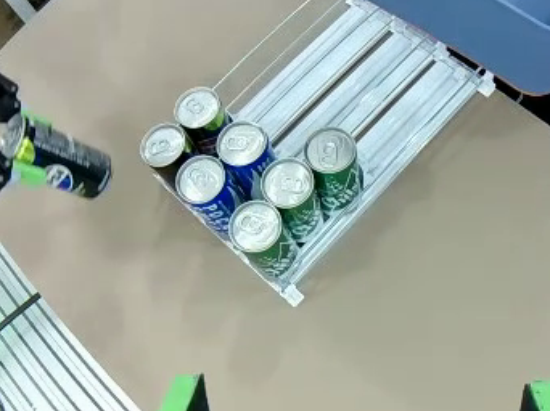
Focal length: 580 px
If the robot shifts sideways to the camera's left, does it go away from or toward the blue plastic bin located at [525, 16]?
away from
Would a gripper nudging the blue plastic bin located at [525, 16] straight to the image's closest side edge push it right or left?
right
